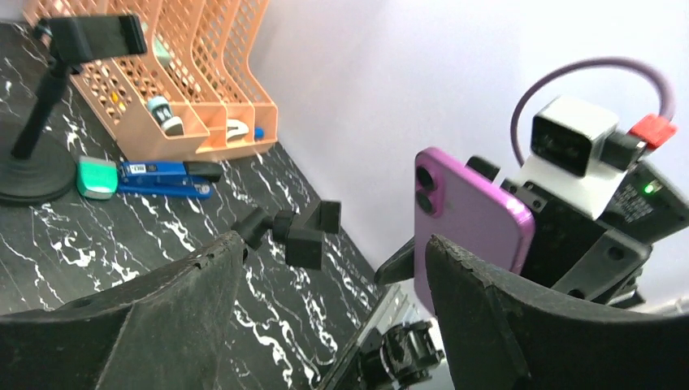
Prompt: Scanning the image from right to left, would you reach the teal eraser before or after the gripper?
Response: after

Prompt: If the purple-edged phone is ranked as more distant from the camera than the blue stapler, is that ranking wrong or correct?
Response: wrong

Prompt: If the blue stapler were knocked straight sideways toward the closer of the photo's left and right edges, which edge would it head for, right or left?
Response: left

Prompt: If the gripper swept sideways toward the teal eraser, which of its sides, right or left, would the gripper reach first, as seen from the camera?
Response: right

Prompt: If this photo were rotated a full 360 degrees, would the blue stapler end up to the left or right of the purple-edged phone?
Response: left

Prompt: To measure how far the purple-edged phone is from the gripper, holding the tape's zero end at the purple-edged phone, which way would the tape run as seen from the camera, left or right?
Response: left

